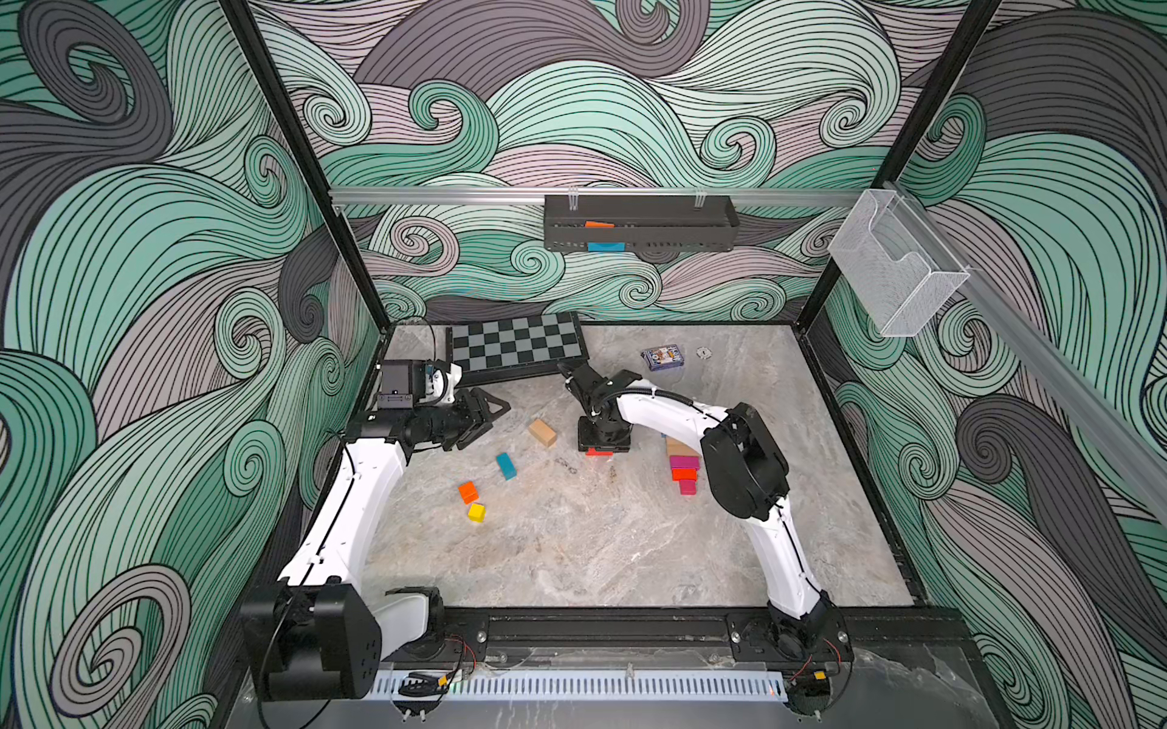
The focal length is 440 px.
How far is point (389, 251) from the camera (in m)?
1.101
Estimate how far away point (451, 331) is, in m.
1.169
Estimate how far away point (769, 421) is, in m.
1.036
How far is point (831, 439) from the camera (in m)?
1.003
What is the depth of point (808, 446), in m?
0.995
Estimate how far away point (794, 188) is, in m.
0.974
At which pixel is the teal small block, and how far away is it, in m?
(509, 469), 0.940 m
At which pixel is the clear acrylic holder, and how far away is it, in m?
(893, 262), 0.795 m
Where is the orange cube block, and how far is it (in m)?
(468, 492), 0.896 m
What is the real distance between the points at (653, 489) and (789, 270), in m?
0.685
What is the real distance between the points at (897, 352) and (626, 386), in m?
0.629
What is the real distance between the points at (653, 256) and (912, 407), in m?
0.647
